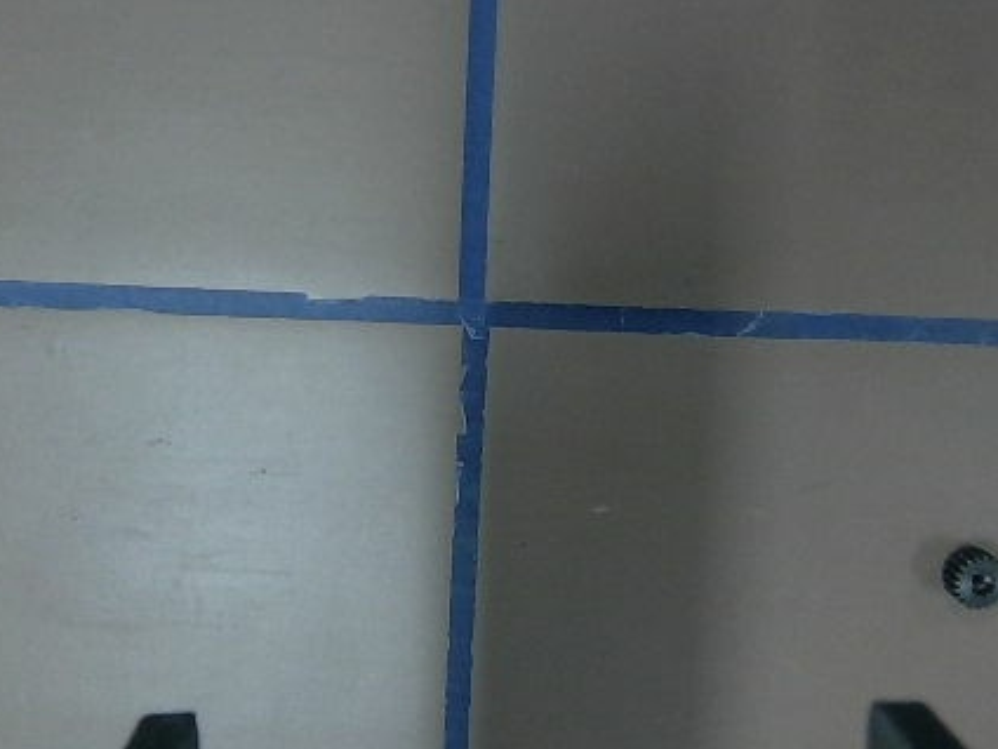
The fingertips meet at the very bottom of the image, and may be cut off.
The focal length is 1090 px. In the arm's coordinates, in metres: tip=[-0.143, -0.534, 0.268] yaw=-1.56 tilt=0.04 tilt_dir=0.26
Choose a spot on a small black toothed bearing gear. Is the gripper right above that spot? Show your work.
Small black toothed bearing gear: at (977, 580)
Going straight down, the gripper lands at: (485, 436)
Error right in the picture ≈ 0.186 m
Error up in the picture ≈ -0.058 m
Picture right, in the arm's axes = (cos(yaw), sin(yaw)) = (cos(-1.56), sin(-1.56)) = (0.011, -1.000)
Picture up, in the arm's axes = (-sin(yaw), cos(yaw)) = (1.000, 0.011)
Move = error right · picture right + error up · picture up = 0.186 · (0.011, -1.000) + (-0.058) · (1.000, 0.011) = (-0.056, -0.187) m
Target = tip + move = (-0.143, -0.534) + (-0.056, -0.187) = (-0.199, -0.721) m
Distance to move = √((-0.056)² + (-0.187)²) = 0.195 m
Lined up (within 0.02 m)? 0.195 ≥ 0.02, so no
